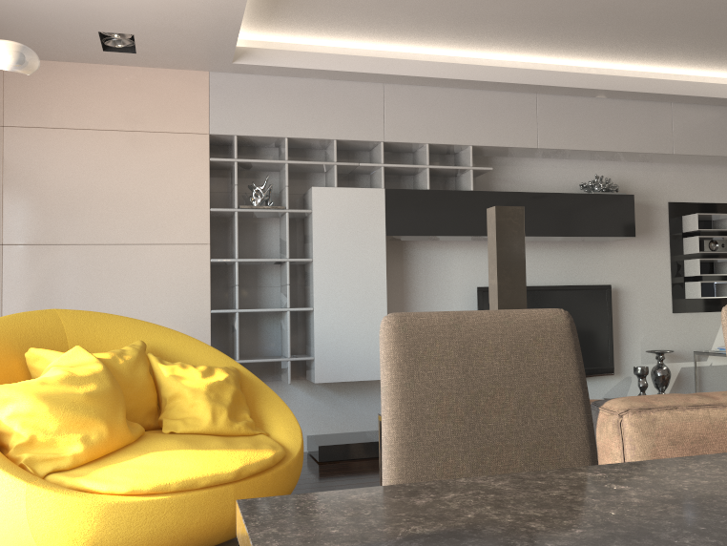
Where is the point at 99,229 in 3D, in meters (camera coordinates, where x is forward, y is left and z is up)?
(5.30, 1.58, 0.26)

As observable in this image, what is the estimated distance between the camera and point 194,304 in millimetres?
5389

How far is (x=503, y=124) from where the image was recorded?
589cm

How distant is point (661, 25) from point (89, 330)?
3.71m

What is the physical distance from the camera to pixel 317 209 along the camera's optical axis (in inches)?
220

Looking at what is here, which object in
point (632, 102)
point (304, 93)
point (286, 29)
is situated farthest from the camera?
point (632, 102)

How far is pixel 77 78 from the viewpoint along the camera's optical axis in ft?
17.4

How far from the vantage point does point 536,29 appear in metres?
5.12

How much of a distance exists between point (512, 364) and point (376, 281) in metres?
4.19

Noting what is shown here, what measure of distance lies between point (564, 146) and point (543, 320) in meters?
4.73

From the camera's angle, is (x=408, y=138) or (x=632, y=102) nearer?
(x=408, y=138)

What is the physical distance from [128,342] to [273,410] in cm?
76

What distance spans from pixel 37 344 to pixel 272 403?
41.6 inches

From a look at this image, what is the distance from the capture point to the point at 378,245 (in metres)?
5.66

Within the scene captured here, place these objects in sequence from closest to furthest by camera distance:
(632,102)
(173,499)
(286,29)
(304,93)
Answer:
(173,499)
(286,29)
(304,93)
(632,102)

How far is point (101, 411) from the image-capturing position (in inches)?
132

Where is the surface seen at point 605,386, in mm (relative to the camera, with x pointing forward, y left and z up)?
(6390, -1880, -884)

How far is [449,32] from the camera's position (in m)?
5.22

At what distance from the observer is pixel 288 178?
5915 mm

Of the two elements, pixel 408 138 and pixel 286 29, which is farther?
pixel 408 138

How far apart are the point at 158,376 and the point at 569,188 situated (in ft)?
12.2

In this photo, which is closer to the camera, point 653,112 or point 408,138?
point 408,138

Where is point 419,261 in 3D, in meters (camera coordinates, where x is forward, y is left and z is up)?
(6.11, -0.41, 0.09)
